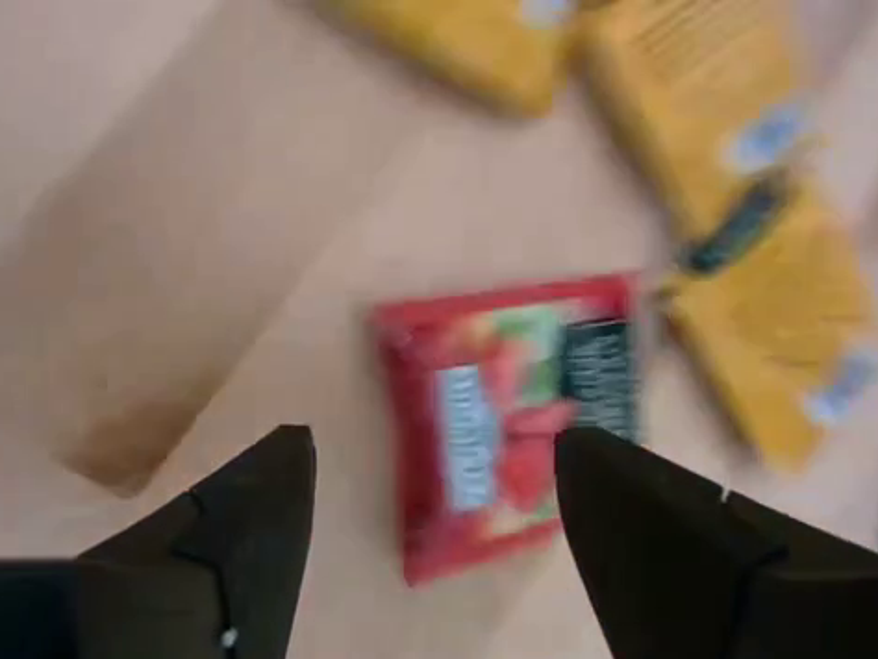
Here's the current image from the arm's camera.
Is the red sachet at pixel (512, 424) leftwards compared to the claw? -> No
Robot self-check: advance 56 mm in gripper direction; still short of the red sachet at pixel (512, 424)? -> No
